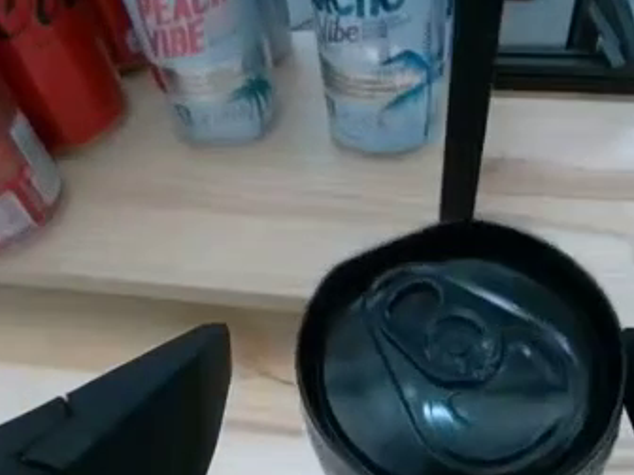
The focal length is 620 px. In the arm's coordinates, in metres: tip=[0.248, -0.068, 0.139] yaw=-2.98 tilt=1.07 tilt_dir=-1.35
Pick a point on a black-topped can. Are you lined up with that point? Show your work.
Black-topped can: at (461, 360)
Spot straight below the gripper: (428, 349)
Gap right in the image ≈ 0.005 m
Gap up in the image ≈ -0.007 m
Image right, in the arm's axes = (cos(yaw), sin(yaw)) = (cos(-2.98), sin(-2.98)) = (-0.987, -0.161)
Image up, in the arm's axes = (-sin(yaw), cos(yaw)) = (0.161, -0.987)
Move = gap right × image right + gap up × image up = 0.005 × (-0.987, -0.161) + (-0.007) × (0.161, -0.987) = (-0.006, 0.006) m
New position = tip + move = (0.248, -0.068) + (-0.006, 0.006) = (0.242, -0.062) m
Distance to move = √((-0.006)² + 0.006²) = 0.008 m
Lined up (within 0.02 m)? 0.008 < 0.02, so yes
